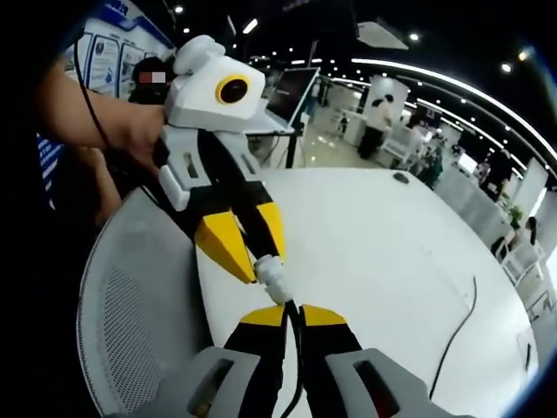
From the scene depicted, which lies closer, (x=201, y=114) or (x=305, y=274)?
(x=201, y=114)

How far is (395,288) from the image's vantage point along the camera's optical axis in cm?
33.4

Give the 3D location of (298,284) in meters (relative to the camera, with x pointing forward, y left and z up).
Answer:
(0.323, -0.022, -0.125)

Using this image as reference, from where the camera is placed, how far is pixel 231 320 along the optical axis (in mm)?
248

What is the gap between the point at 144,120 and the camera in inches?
4.24

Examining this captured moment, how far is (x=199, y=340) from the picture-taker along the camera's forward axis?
216mm

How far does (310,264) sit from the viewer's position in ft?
1.19

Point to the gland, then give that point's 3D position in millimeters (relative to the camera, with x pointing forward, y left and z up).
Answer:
(271, 277), at (109, 9, -38)

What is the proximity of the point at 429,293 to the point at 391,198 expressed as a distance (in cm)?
42.6

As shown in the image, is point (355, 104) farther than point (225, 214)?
Yes

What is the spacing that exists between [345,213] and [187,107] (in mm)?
487

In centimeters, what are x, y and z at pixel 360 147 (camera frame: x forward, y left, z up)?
(339.6, -153.5, 141.7)

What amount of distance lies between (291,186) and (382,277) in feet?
1.23

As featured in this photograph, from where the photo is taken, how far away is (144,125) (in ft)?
0.36

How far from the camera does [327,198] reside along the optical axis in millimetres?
562

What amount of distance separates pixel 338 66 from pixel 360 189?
6.20 meters

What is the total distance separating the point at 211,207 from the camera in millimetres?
105

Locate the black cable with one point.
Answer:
[300,359]

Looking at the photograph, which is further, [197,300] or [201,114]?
[197,300]
